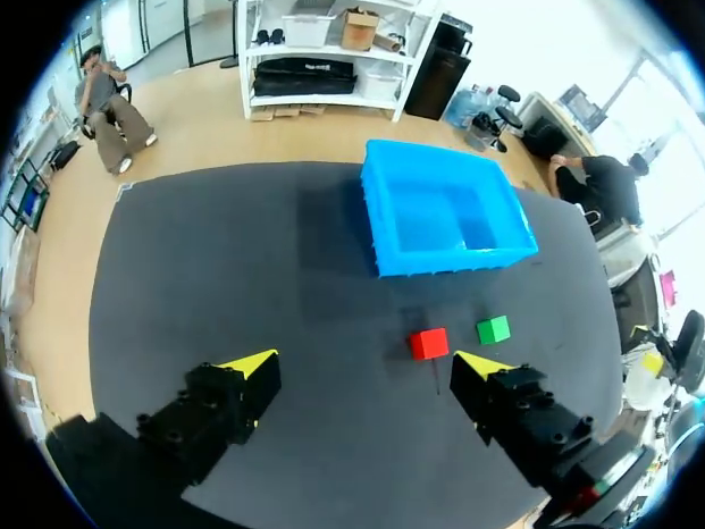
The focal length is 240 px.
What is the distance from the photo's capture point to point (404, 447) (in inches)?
8.04

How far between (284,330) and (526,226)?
0.340 m

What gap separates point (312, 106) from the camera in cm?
143.6

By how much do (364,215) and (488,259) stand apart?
6.74 inches

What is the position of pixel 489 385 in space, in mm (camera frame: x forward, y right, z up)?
(62, 45, -40)

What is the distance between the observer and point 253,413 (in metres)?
0.070

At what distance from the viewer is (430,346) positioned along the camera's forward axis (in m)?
0.228

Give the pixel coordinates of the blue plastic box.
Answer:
[454,262]

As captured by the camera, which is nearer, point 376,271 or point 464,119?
point 376,271

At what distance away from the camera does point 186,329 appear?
21.2cm

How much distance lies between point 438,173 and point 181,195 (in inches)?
15.29

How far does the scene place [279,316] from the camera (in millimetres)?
241

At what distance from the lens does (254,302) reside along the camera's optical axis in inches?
9.50

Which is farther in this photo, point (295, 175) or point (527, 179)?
point (527, 179)

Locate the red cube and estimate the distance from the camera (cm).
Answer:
(428, 342), 23.0 cm

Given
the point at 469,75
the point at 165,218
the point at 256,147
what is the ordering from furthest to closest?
the point at 469,75 → the point at 256,147 → the point at 165,218

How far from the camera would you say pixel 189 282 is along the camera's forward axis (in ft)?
0.765

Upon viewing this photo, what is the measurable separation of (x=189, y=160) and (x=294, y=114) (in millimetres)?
787

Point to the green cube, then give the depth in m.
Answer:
(493, 330), 0.248 m

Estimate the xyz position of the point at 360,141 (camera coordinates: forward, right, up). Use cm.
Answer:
(142.4, 4.4, 80.9)
